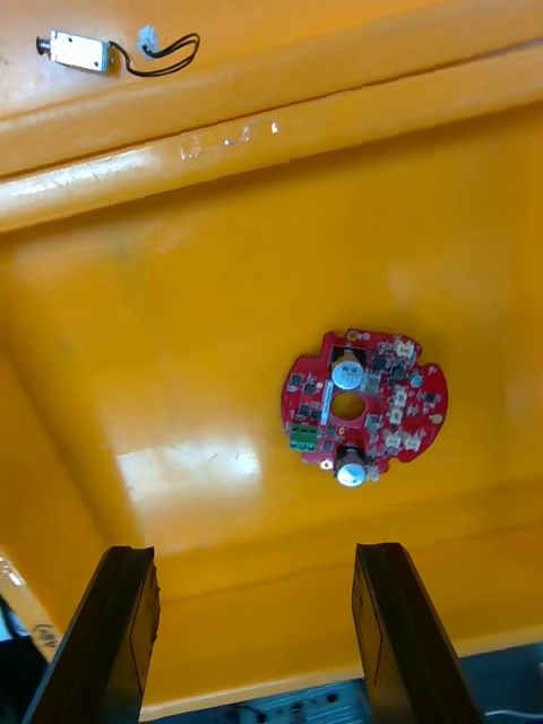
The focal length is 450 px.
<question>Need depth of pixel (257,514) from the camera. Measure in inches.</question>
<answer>roughly 11.4 in</answer>
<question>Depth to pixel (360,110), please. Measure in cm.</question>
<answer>roughly 13.5 cm</answer>
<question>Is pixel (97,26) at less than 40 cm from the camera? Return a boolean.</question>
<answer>true</answer>
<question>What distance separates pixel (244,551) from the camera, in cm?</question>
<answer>roughly 30.3 cm</answer>
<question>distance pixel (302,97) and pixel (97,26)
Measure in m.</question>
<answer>roughly 0.101 m</answer>
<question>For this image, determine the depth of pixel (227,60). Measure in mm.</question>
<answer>roughly 130 mm</answer>
